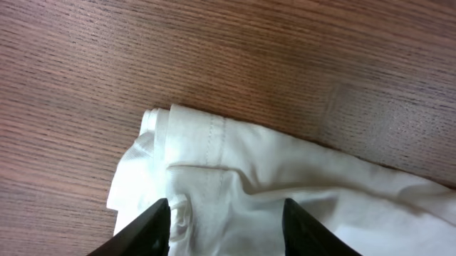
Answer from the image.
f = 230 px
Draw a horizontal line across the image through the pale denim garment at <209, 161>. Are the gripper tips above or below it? Below
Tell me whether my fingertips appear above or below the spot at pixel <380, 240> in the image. Above
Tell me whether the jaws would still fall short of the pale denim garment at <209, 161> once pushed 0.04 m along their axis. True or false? False
